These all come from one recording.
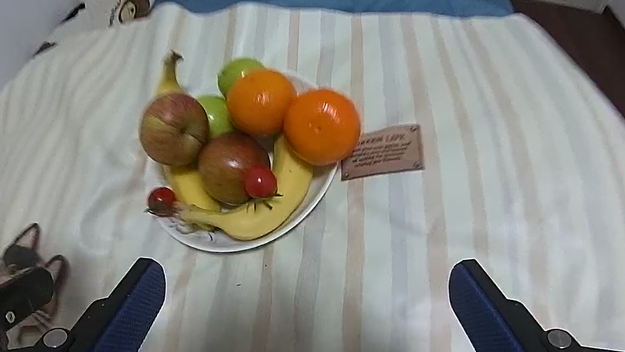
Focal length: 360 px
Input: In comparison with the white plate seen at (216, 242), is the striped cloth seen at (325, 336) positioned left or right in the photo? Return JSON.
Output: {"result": "right"}
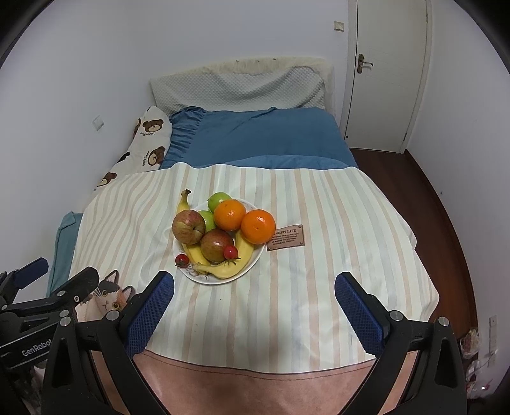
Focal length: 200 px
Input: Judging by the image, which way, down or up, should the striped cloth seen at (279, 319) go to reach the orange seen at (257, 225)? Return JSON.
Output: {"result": "up"}
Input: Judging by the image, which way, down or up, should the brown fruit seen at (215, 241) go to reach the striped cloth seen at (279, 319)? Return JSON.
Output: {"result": "down"}
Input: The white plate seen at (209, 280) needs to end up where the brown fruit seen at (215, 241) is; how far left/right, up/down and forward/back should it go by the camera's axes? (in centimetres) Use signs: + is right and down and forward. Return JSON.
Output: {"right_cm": 1, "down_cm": -7, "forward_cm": 0}
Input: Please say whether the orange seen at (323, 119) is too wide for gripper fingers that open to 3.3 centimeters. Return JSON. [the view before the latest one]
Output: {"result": true}
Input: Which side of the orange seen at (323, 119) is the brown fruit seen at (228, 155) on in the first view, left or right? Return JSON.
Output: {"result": "left"}
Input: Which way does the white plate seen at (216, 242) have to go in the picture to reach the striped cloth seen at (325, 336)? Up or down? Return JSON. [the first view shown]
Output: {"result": "down"}
